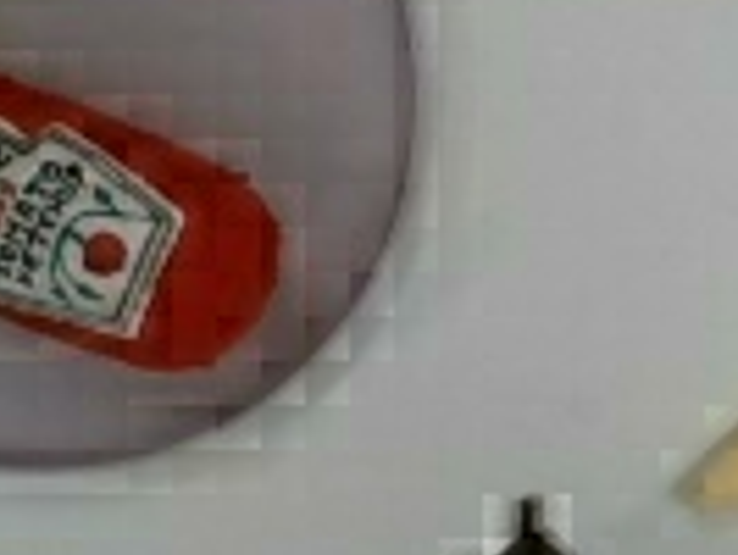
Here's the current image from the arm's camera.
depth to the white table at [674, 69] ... 57.0 cm
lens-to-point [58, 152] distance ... 52.5 cm
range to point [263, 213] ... 55.0 cm
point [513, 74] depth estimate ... 57.4 cm
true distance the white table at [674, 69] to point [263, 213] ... 14.6 cm
